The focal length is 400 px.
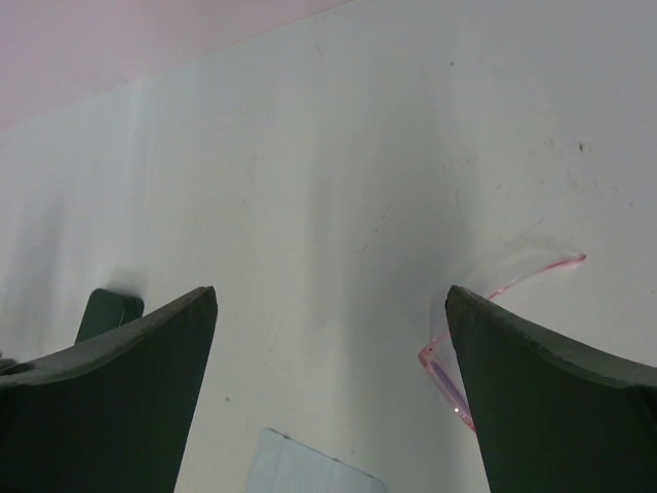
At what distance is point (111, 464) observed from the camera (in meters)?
0.082

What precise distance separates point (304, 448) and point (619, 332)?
28.2cm

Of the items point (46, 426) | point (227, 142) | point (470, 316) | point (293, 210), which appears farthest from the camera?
point (227, 142)

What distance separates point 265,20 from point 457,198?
1.118ft

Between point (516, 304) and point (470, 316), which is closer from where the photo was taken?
point (470, 316)

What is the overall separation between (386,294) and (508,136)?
0.182 metres

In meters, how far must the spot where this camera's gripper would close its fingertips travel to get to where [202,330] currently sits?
0.046

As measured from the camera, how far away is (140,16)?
19.55 inches

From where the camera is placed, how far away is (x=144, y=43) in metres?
0.538

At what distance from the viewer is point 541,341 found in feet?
0.301

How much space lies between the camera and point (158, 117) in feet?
1.869

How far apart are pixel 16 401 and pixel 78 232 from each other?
24.46 inches

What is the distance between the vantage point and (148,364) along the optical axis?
3.84 inches

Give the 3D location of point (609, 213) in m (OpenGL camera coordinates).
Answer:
(0.220, 0.029, -0.316)

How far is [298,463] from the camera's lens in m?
0.373

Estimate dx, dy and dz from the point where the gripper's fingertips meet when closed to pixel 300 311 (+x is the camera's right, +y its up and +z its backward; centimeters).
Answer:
(-3.2, -4.6, -25.9)

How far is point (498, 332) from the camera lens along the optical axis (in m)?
0.104

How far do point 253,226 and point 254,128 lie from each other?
4.95 inches

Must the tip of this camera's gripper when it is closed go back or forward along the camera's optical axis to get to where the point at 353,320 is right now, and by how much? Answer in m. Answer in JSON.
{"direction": "forward", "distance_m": 0.234}

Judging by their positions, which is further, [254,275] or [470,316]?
[254,275]

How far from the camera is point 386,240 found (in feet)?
1.273

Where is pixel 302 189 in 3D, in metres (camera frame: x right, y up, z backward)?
(-0.034, 0.066, -0.441)

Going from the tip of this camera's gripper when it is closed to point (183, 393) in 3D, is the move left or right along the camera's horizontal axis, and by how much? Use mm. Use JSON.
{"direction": "left", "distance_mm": 44}

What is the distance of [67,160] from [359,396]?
59.6cm

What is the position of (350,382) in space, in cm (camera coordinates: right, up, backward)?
(1.6, -12.3, -37.0)

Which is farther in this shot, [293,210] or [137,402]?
[293,210]

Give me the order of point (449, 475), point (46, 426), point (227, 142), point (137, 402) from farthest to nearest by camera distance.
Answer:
1. point (227, 142)
2. point (449, 475)
3. point (137, 402)
4. point (46, 426)
